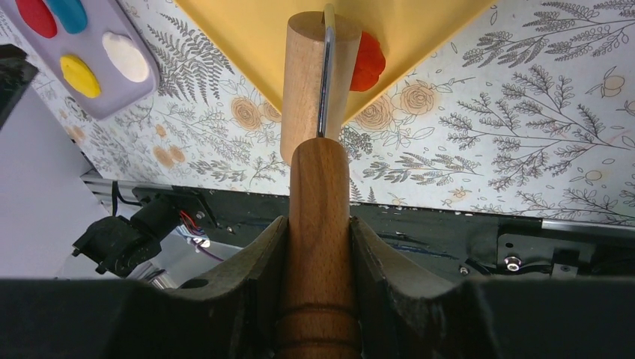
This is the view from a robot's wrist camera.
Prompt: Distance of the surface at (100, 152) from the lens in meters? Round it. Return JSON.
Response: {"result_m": 0.59}

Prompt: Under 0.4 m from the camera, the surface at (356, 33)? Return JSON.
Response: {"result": true}

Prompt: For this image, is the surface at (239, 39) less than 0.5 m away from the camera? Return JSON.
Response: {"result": true}

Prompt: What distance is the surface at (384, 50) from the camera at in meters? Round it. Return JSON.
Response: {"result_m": 0.25}

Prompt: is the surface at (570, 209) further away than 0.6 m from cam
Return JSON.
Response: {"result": false}

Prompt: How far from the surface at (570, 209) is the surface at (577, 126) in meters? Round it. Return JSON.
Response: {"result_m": 0.07}

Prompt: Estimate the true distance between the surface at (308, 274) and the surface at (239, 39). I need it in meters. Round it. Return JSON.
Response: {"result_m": 0.26}

